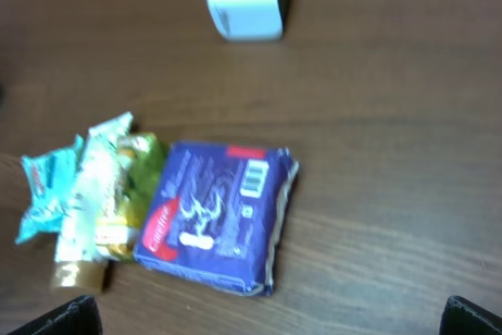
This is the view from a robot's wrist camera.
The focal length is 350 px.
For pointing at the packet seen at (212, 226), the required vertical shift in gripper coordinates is down.
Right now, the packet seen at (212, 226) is 21.6 cm from the gripper tips.
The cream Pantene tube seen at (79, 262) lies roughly 31.9 cm from the fingertips.
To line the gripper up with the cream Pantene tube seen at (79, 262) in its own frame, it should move 19.0 cm left and 14.4 cm down.
